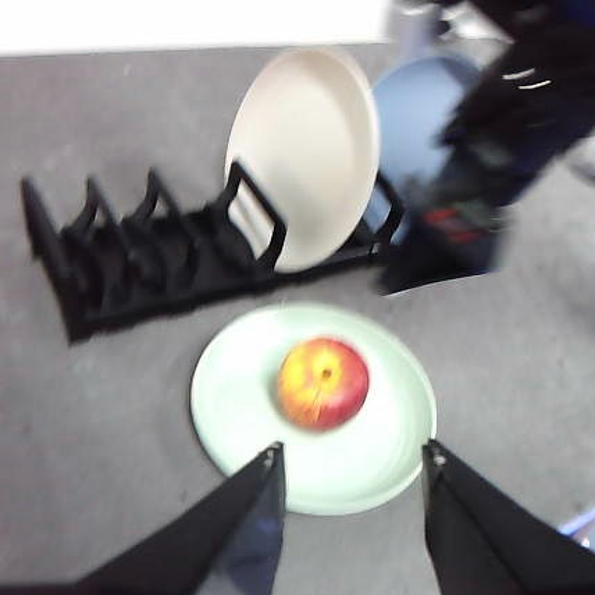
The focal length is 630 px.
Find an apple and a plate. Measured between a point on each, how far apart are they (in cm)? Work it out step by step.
Apple: at (324, 382), depth ≈ 47.4 cm
Plate: at (234, 430), depth ≈ 49.8 cm
Difference across the image ≈ 8.2 cm
Depth difference = 49.8 − 47.4 = 2.4 cm
Straight-line distance = √(difference across the image² + depth difference²) = √(8.2² + 2.4²) = 8.5 cm
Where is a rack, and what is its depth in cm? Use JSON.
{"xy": [109, 264], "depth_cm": 55.7}
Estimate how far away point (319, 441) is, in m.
0.510
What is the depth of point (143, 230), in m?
0.585
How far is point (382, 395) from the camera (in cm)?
55.3
